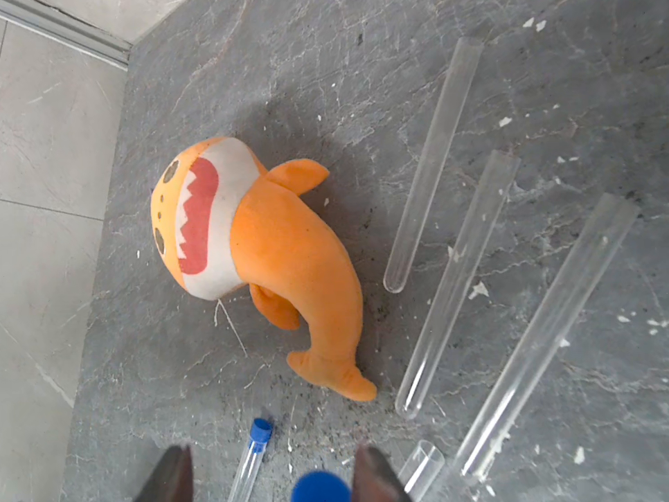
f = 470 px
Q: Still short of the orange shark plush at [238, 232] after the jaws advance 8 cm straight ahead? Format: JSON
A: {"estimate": true}
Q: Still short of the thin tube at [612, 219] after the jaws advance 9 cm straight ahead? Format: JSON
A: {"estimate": true}
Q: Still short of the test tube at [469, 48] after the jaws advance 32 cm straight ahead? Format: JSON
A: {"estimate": false}
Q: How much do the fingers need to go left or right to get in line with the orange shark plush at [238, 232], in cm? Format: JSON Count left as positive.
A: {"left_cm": 2.8}
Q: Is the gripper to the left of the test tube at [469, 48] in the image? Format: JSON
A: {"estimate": true}
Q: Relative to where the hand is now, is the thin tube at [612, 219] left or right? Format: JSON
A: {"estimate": "right"}
